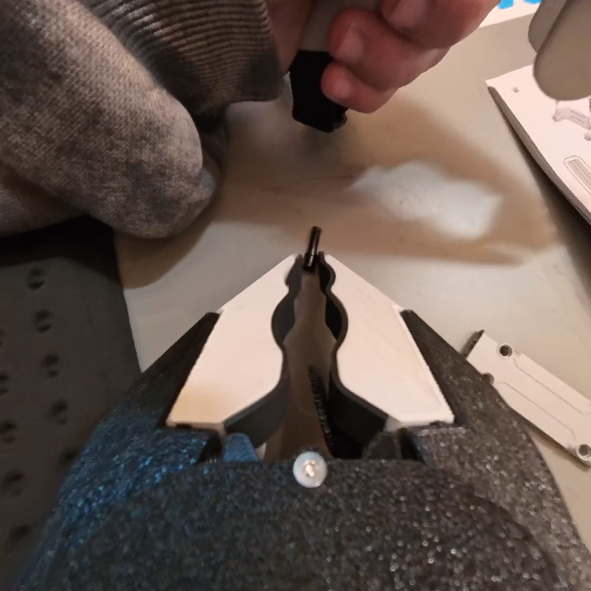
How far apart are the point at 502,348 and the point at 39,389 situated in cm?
21.5

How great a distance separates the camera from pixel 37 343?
0.14m

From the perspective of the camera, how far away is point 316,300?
0.15 m

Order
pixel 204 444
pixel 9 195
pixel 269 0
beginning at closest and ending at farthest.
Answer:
1. pixel 204 444
2. pixel 269 0
3. pixel 9 195

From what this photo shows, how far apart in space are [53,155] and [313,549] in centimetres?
11.7

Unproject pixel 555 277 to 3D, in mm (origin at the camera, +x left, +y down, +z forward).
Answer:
(-134, -9, 139)

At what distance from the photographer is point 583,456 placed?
0.12 metres

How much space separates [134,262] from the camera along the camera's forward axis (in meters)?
0.17

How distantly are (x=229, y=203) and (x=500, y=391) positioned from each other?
16.8 centimetres

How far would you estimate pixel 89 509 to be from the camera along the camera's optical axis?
54mm

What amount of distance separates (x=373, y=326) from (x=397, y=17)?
3.82 inches

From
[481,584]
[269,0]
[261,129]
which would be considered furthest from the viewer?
[261,129]

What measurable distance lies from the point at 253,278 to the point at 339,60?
0.335 feet

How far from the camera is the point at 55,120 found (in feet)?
0.27

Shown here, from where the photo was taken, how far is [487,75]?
0.16m

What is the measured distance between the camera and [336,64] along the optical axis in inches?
4.11

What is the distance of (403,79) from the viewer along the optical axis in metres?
0.11

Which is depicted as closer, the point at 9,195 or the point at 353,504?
the point at 353,504

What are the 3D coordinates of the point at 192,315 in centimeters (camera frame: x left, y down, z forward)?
(5.4, 1.1, 15.8)

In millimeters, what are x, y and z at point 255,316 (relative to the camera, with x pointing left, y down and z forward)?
(12, 7, 95)

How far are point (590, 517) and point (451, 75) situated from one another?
23.7 centimetres

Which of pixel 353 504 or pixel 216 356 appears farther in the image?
pixel 216 356

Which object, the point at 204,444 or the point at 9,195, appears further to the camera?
the point at 9,195
